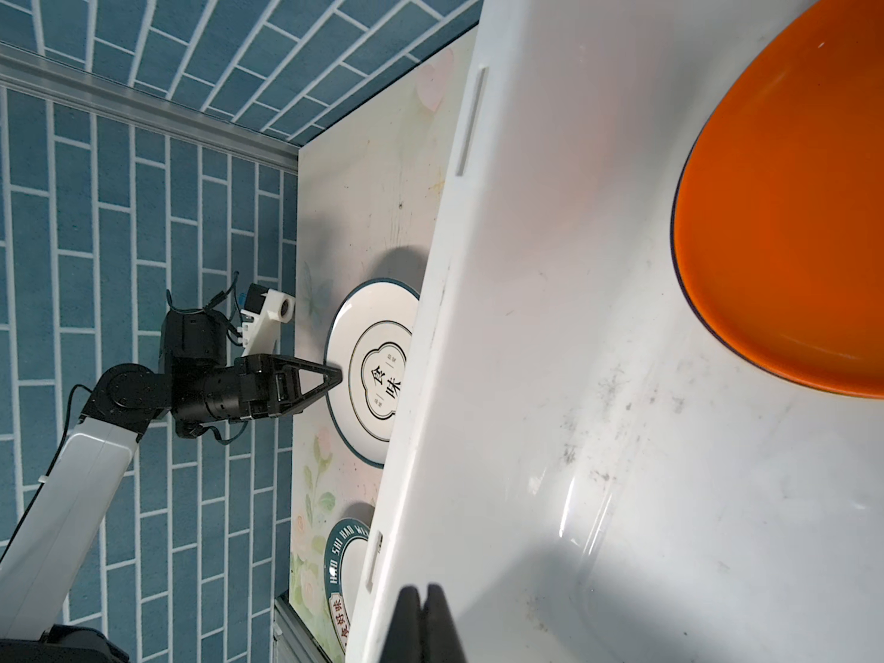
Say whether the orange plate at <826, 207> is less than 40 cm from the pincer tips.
Yes

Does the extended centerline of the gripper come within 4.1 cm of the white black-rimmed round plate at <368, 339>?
No

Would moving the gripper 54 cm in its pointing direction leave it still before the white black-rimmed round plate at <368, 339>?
No

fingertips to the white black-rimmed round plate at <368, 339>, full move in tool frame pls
4.8 cm to the left, then 8.5 cm down, then 36.4 cm forward

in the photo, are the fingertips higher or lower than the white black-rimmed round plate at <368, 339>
Lower

